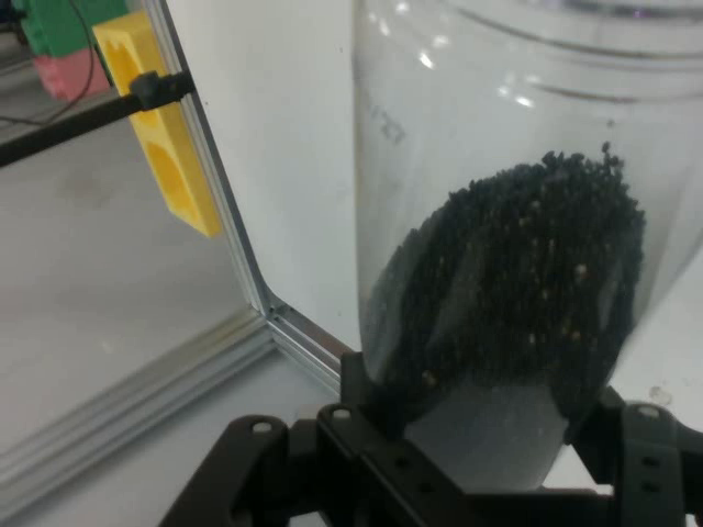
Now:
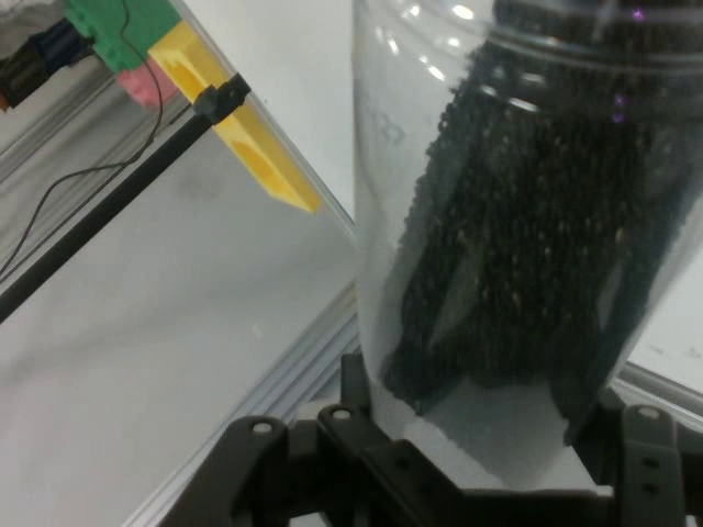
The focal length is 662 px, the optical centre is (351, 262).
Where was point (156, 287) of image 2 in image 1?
[7, 273]
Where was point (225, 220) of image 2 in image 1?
[107, 227]
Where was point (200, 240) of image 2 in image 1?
[72, 240]
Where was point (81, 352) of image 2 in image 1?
out of view
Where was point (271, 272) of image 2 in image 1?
[141, 291]
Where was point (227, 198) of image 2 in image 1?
[116, 207]
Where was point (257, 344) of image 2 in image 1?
[103, 359]
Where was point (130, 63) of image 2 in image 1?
[54, 49]
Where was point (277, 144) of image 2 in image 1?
[196, 158]
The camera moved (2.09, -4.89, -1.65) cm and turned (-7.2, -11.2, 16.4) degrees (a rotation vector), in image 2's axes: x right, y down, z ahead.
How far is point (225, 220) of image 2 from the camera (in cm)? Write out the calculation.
In image 1: (107, 227)
Lens distortion: small
Without the rotation = (107, 227) rotated by (7.2, 11.2, -16.4) degrees = (231, 197)
Disparity in y = 197 - 220 = -23 px
Pixels from centre = 197 - 262 = -65 px
Depth = (focal length × move down - pixels from centre × move ahead) / disparity = (662 × (-4.89) - (-65) × (-1.65)) / (-23) = (-3237.18 - 107.25) / (-23) = -3344.43 / (-23) = 145.4 cm
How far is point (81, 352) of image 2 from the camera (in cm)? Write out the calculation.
In image 1: out of view, so can't triangulate
Estimated depth ≈ 133.8 cm
